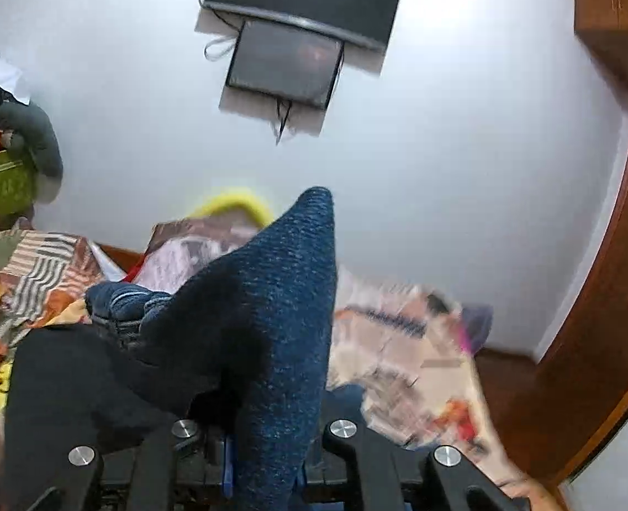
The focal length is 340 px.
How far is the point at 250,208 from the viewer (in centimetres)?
135.3

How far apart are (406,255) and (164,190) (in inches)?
43.68

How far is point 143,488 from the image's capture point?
0.05m

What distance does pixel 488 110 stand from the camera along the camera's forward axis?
1.31 m

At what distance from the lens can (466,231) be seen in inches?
60.32

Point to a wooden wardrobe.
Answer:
[624,253]

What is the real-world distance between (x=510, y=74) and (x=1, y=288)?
6.473 feet

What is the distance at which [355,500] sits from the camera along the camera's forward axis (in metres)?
0.06

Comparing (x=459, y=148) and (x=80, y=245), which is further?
(x=459, y=148)

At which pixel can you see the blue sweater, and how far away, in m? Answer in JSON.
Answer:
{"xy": [281, 319], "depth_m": 0.071}

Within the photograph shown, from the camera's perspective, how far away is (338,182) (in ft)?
4.53

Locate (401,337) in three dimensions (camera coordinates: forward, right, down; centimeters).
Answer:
(68.7, 18.9, 16.8)

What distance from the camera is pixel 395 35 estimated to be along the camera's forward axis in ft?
3.80

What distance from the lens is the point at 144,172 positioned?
1259 mm

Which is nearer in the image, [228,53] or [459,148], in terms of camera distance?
[228,53]

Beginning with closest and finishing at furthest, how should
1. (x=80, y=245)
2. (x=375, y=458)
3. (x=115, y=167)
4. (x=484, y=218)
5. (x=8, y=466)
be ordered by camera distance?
(x=375, y=458), (x=8, y=466), (x=80, y=245), (x=115, y=167), (x=484, y=218)

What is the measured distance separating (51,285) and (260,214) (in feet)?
2.86

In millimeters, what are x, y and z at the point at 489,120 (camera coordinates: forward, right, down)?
(1331, 826, -621)

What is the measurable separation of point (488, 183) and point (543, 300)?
0.92m
